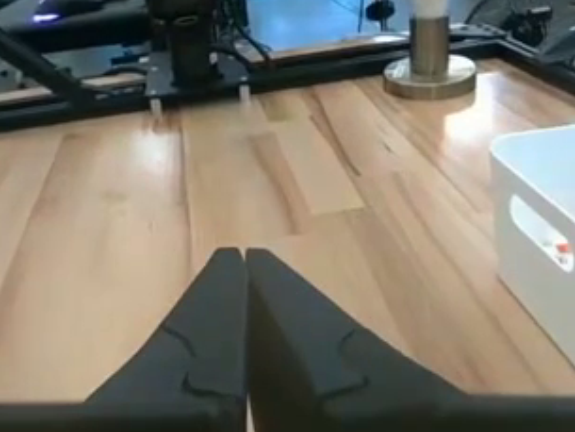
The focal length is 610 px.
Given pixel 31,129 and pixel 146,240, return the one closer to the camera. pixel 146,240
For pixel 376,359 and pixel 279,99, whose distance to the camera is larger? pixel 279,99
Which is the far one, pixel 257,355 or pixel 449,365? pixel 449,365
